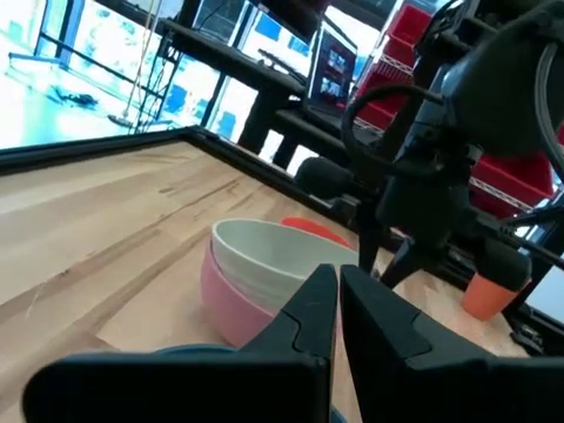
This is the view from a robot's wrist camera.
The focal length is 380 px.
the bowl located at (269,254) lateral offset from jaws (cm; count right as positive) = -3.6
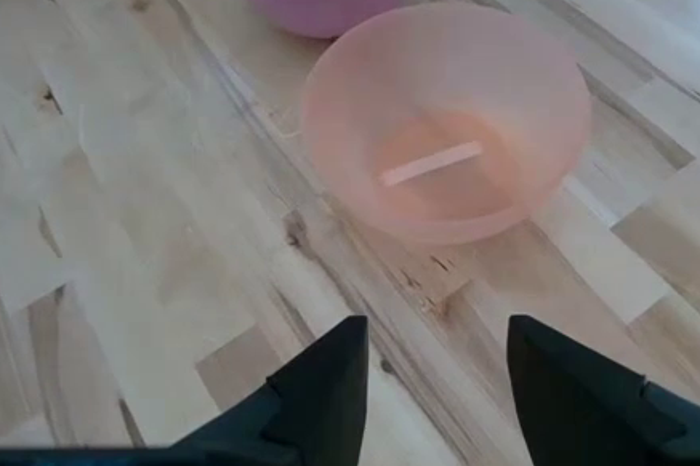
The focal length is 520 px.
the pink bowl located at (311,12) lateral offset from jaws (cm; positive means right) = -7.1
